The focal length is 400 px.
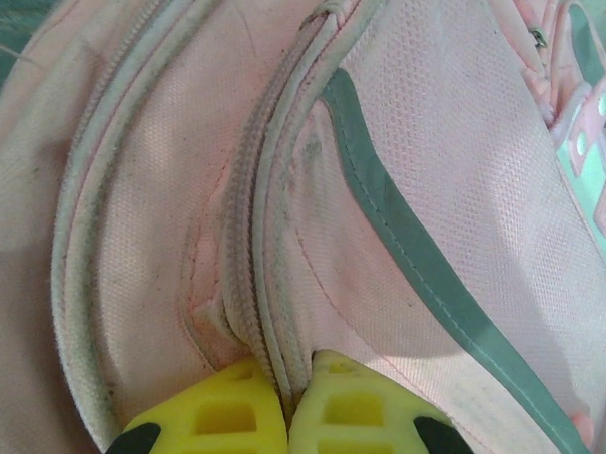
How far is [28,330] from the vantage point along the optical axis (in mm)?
79

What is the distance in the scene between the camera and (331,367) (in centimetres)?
8.1

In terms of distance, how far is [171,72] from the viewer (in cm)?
8.3

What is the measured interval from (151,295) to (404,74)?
0.277ft

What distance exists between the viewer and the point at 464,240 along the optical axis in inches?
5.01

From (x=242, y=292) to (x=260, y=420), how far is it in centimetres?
2.6

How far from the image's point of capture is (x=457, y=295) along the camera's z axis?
125 millimetres

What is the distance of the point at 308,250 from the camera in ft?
0.313

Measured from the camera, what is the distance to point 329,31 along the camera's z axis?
9.2 centimetres

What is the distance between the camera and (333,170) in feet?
0.320

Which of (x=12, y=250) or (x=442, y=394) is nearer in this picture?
(x=12, y=250)

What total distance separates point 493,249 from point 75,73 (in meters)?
0.132

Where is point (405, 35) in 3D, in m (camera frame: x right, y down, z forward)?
(0.027, -0.050, 0.104)

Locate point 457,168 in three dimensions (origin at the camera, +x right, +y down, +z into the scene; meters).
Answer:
(0.048, -0.018, 0.124)

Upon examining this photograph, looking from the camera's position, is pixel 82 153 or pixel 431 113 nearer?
pixel 82 153

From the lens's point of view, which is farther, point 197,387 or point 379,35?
point 379,35

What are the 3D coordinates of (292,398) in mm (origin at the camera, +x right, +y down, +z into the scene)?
(-2, 31, 70)

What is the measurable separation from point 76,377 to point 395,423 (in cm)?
6.0

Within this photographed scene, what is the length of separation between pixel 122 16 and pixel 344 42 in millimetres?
49

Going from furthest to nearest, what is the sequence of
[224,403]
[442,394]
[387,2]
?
[442,394] > [387,2] > [224,403]

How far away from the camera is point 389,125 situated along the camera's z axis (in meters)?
0.106

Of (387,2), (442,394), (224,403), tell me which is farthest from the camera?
(442,394)

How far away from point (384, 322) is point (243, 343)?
1.75 inches
